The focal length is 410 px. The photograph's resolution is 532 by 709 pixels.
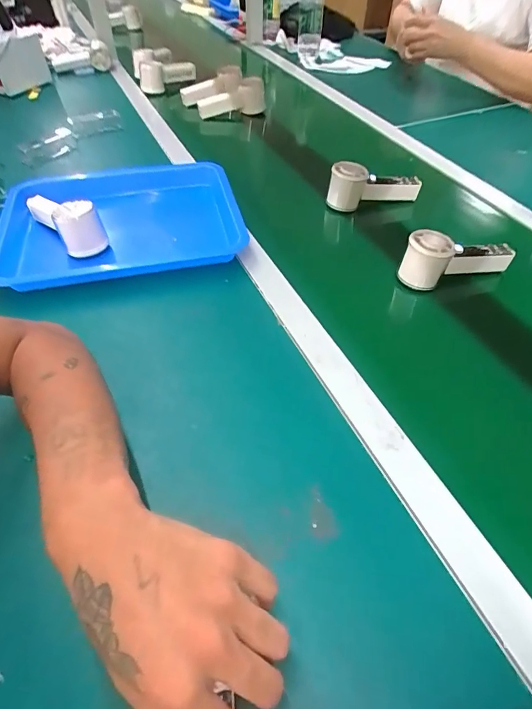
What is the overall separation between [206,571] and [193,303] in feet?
1.198

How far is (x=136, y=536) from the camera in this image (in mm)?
230

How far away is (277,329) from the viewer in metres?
0.494

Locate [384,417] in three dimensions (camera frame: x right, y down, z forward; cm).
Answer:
(11.8, 6.2, 41.3)

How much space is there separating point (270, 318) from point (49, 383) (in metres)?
0.263

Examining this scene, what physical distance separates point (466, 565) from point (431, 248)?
353 mm

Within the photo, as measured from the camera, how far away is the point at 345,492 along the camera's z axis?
1.179 ft

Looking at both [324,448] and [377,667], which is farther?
[324,448]

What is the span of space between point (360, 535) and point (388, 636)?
69 millimetres

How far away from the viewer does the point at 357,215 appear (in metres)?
0.717

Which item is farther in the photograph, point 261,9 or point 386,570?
point 261,9

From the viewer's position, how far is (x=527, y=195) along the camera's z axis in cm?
99.2

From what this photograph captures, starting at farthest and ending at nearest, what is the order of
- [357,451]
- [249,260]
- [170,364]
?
[249,260]
[170,364]
[357,451]

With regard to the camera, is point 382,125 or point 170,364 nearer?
point 170,364

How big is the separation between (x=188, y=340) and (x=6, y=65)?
1080 millimetres

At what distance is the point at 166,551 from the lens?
0.230 meters

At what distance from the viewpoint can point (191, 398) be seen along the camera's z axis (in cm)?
44.0

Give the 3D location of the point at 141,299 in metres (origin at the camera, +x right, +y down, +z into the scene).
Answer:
(-0.161, -0.072, 0.540)

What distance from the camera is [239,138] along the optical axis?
100.3cm

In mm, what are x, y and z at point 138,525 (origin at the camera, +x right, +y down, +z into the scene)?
(-72, 97, 234)

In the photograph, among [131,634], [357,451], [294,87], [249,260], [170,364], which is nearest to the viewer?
[131,634]

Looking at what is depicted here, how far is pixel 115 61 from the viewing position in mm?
1205

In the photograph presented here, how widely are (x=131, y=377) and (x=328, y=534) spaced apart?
0.849 ft
